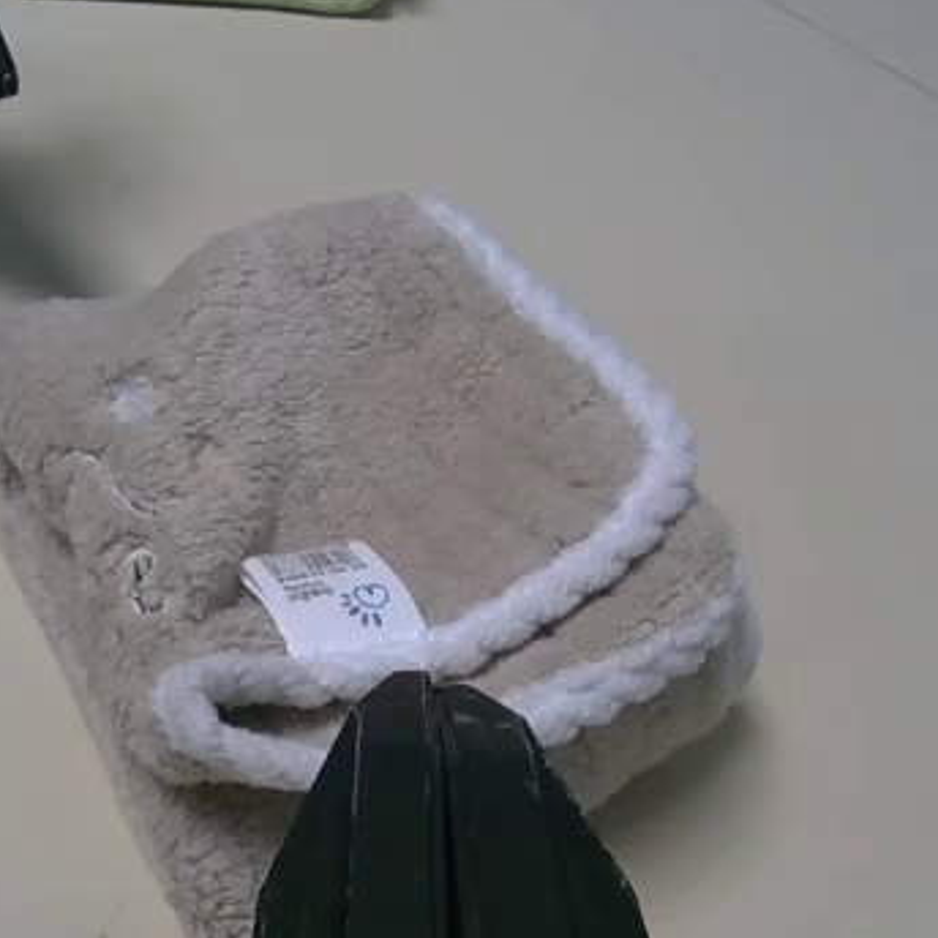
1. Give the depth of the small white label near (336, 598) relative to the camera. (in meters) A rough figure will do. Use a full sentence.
The camera is separated from the small white label near (336, 598) by 0.19 m.
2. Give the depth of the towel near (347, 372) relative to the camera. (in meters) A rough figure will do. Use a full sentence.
The camera is separated from the towel near (347, 372) by 0.23 m.
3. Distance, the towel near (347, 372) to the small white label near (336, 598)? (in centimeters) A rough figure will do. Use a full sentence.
Going straight from the towel near (347, 372) to the small white label near (336, 598) covers 6 cm.
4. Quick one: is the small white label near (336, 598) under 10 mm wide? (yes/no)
No.
